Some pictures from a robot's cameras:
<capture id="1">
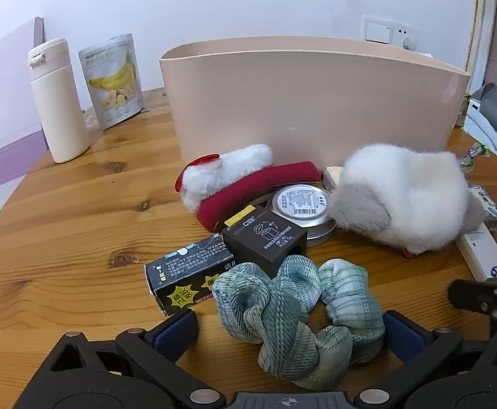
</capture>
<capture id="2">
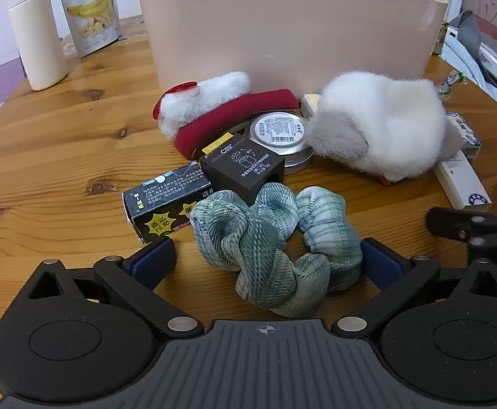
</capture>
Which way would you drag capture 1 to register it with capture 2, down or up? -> up
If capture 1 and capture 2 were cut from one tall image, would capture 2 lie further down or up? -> down
